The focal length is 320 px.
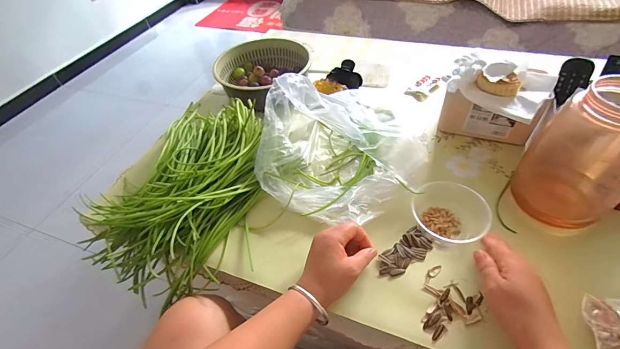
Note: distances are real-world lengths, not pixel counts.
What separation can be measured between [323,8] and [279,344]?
1.374 m

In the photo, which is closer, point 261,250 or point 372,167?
point 261,250

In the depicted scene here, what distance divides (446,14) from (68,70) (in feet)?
6.963

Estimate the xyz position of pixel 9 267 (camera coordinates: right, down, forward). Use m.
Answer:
(-1.035, 0.322, 1.106)

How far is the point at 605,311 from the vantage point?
37.8 centimetres

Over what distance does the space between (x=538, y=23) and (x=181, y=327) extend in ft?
4.611

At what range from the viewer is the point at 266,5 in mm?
2569

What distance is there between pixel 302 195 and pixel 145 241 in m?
0.244

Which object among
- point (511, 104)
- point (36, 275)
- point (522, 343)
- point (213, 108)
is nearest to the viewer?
point (522, 343)

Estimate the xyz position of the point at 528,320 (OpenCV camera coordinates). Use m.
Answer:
(0.228, 0.152, 0.335)

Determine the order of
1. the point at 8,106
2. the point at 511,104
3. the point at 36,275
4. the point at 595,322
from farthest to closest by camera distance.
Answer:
1. the point at 8,106
2. the point at 36,275
3. the point at 511,104
4. the point at 595,322

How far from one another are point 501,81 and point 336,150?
11.90 inches

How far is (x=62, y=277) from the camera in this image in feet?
4.116

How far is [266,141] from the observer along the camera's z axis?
0.569m

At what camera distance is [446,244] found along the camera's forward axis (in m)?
0.479

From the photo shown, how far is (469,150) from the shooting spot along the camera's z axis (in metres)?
0.602

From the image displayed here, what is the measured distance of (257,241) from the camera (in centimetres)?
50.6

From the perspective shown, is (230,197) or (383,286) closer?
(383,286)

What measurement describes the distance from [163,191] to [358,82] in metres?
0.503

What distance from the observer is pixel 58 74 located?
6.248ft

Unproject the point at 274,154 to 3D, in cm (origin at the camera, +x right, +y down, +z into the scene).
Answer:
(-6.4, -3.5, 57.5)

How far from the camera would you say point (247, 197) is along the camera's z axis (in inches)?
21.68

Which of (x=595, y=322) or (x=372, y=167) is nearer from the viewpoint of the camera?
(x=595, y=322)
